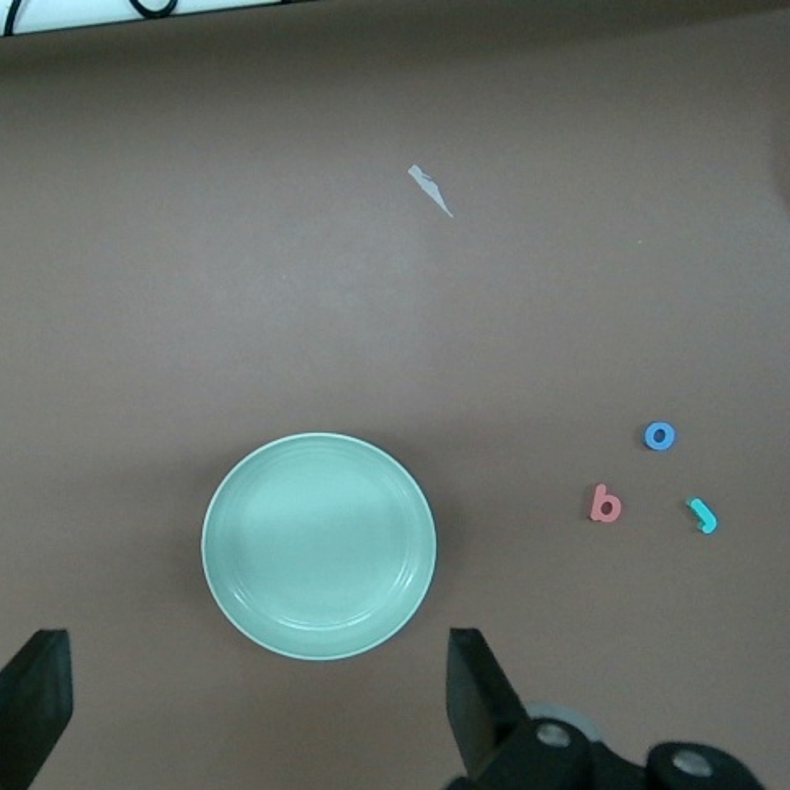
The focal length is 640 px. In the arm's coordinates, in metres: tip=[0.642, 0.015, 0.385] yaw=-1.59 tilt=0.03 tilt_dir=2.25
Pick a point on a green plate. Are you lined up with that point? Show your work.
Green plate: at (320, 530)
Where the gripper would land: (301, 424)
Error right in the image ≈ 0.015 m
Error up in the image ≈ -0.093 m
Image right, in the arm's axes = (cos(yaw), sin(yaw)) = (cos(-1.59), sin(-1.59)) = (-0.019, -1.000)
Image up, in the arm's axes = (-sin(yaw), cos(yaw)) = (1.000, -0.019)
Move = error right * image right + error up * image up = 0.015 * (-0.019, -1.000) + (-0.093) * (1.000, -0.019) = (-0.093, -0.013) m
Goal = tip + move = (0.642, 0.015) + (-0.093, -0.013) = (0.549, 0.002) m
Distance to move = sqrt((-0.093)^2 + (-0.013)^2) = 0.094 m
Lined up (within 0.02 m)? 0.094 >= 0.02, so no
